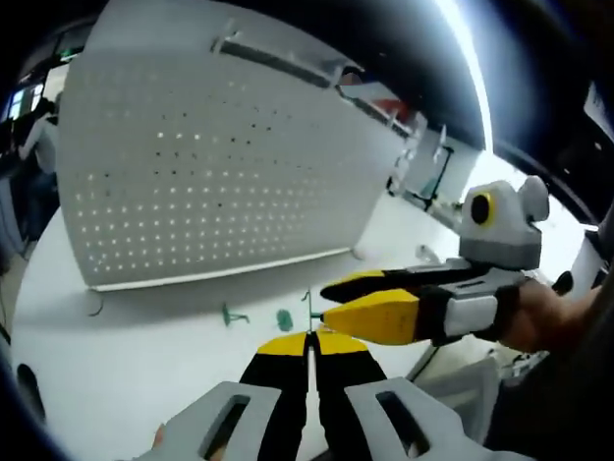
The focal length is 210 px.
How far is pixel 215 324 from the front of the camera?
286mm

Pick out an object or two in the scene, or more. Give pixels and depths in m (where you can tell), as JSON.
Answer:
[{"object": "white pegboard mounting plate", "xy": [216, 159], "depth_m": 0.263}, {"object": "white table", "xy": [107, 385]}]

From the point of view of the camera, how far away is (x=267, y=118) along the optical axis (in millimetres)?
271

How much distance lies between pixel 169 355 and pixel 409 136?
501.3 centimetres

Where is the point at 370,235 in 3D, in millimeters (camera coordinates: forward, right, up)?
(807, 255, -19)

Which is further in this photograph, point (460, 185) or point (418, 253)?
point (460, 185)

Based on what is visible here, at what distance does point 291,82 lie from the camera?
253 mm

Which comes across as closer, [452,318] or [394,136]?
[452,318]

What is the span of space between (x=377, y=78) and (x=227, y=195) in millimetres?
4149

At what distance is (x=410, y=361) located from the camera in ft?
1.050

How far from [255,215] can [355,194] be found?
25.9 cm

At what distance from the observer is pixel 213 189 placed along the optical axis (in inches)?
11.25

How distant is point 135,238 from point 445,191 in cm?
530.4

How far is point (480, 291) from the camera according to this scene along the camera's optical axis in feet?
0.266

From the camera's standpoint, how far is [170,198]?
0.814 feet

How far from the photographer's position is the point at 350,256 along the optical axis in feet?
2.022

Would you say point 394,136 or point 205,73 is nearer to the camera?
point 205,73

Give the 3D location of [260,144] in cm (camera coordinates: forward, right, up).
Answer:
(29.1, -6.9, 12.9)
